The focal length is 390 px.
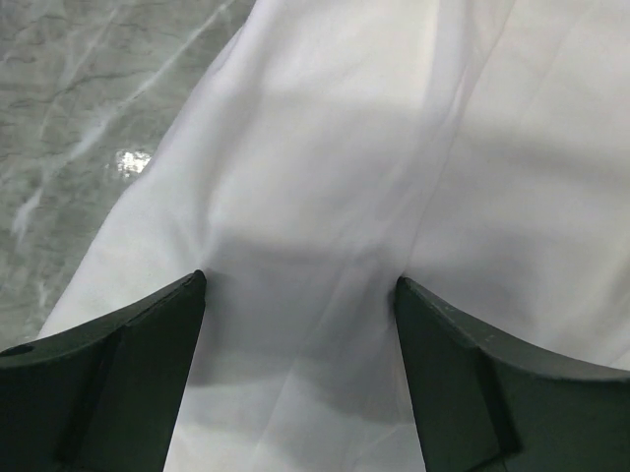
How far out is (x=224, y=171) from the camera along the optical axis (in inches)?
5.78

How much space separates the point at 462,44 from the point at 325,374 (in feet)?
0.449

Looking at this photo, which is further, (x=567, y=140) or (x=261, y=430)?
(x=261, y=430)

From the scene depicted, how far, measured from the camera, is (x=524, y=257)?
14.6 centimetres

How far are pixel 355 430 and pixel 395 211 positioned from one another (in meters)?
0.095

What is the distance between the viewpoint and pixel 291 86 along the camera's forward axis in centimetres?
14.3

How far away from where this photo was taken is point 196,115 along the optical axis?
142mm

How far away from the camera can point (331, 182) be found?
0.147m

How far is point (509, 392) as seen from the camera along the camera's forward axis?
0.062 m

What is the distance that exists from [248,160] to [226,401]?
0.100 metres

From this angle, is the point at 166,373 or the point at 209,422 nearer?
the point at 166,373

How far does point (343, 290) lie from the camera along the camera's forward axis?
153mm

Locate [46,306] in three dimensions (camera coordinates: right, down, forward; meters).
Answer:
(-0.110, 0.028, 0.156)

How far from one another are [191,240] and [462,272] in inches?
4.17

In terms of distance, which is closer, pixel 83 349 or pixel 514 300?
pixel 83 349

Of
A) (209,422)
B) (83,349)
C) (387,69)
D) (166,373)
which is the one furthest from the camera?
(209,422)

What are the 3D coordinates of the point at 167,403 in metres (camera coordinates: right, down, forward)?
(-0.044, 0.050, 0.115)

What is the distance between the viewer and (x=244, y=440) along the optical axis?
0.163 meters

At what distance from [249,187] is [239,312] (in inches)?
1.98

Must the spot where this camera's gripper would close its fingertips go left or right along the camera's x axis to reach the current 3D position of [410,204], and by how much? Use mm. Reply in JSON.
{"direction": "right", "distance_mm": 43}

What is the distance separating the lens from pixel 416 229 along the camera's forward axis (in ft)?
0.489

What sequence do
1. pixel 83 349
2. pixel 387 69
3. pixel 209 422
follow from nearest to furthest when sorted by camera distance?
pixel 83 349
pixel 387 69
pixel 209 422

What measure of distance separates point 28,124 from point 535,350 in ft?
0.600

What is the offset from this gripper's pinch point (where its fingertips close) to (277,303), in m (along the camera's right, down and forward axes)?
(-0.009, 0.008, 0.005)

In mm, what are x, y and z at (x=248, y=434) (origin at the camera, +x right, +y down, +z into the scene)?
(-28, 83, 163)

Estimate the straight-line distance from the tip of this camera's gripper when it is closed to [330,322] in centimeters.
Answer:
2.2

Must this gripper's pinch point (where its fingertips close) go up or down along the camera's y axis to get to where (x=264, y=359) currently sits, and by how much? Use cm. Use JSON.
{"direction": "down", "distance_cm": 3.3}
